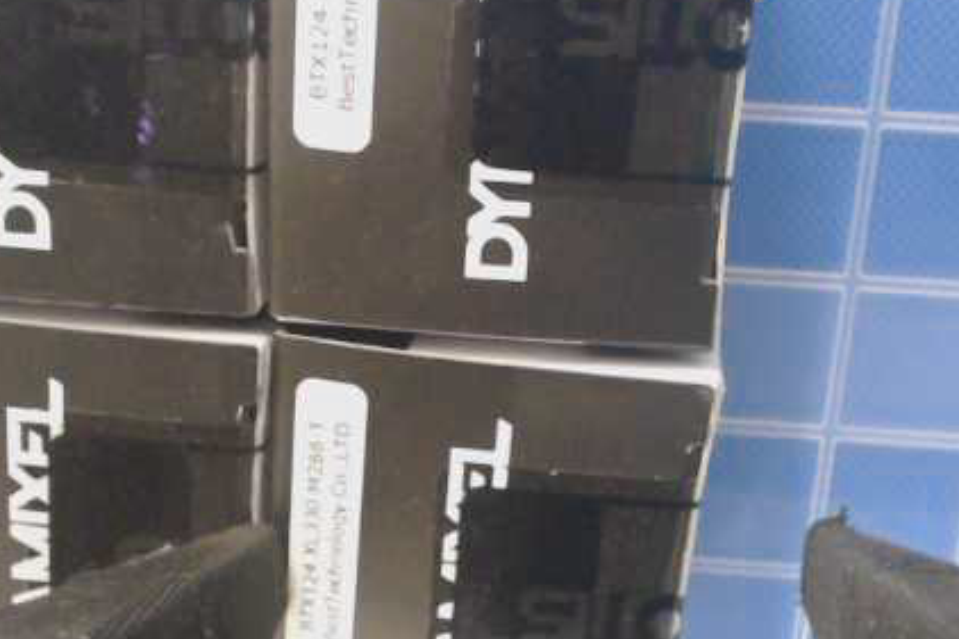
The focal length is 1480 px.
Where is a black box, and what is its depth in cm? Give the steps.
Position in the image: (503, 148)
Endpoints: (273, 156), (730, 156)
Size in pixels = 730 - 273 = 457 px
Physical size ≈ 4.5 cm
Depth = focal length * physical size / size in pixels = 1480 * 4.5 / 457 = 14.6 cm
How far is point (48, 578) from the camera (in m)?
0.17
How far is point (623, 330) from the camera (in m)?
0.15
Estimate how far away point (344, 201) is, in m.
0.15
